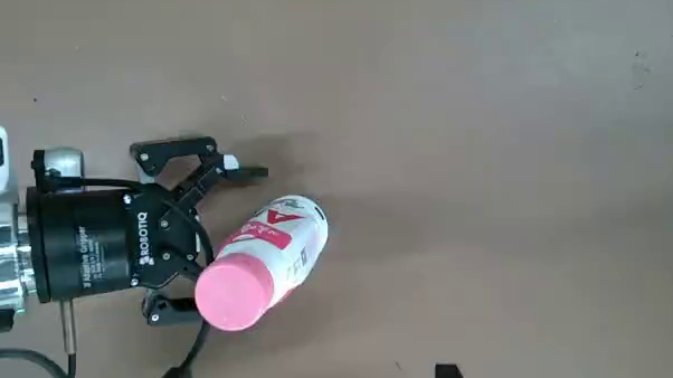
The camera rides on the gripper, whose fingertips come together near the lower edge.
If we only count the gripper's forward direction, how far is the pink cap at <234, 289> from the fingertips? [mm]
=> ~66mm
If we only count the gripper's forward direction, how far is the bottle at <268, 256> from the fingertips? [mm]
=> ~91mm
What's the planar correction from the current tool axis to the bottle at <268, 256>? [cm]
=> left by 3.2cm and up by 2.3cm
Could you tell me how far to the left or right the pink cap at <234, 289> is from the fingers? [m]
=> left by 0.046m
